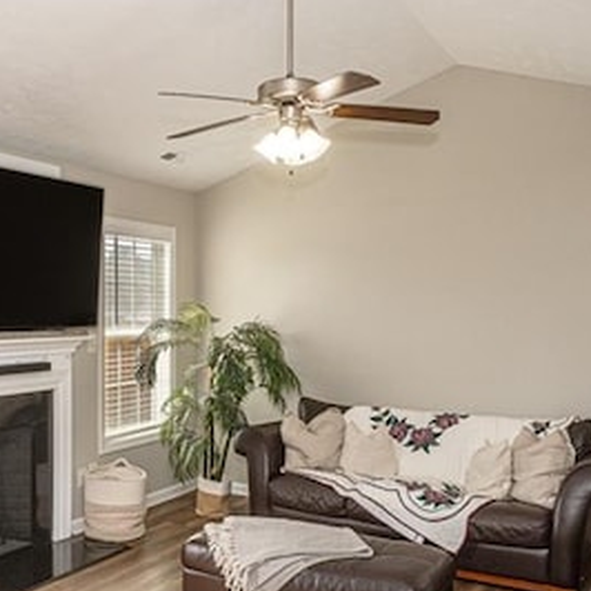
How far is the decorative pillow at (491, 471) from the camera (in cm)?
450.4
